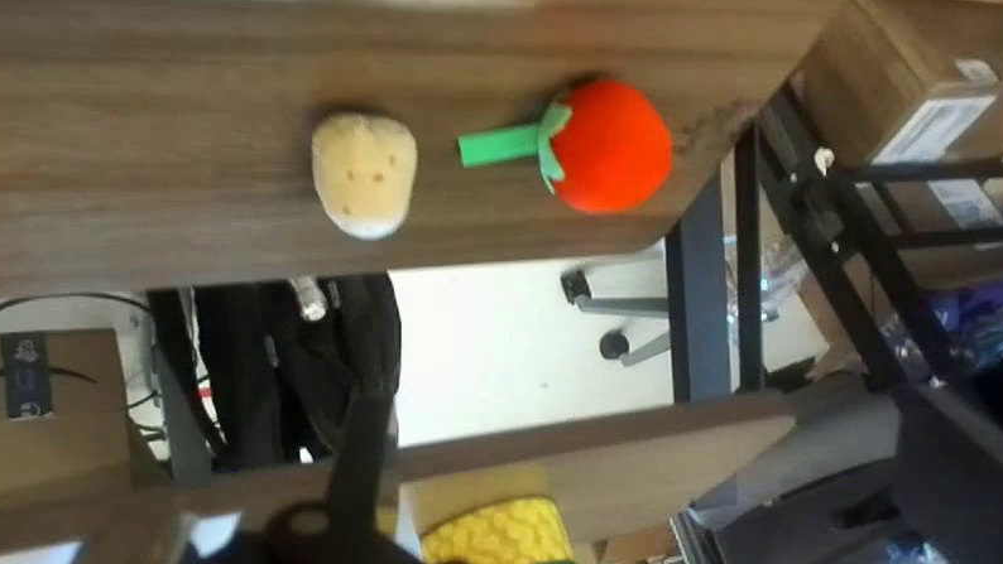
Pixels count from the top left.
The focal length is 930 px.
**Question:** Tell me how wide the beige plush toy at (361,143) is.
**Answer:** 0.036 m

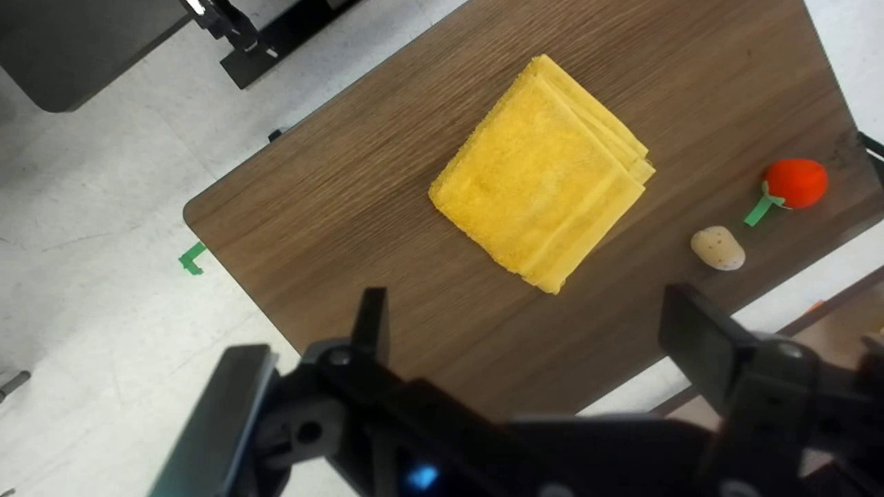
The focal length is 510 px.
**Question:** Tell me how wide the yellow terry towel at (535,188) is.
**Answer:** 0.166 m

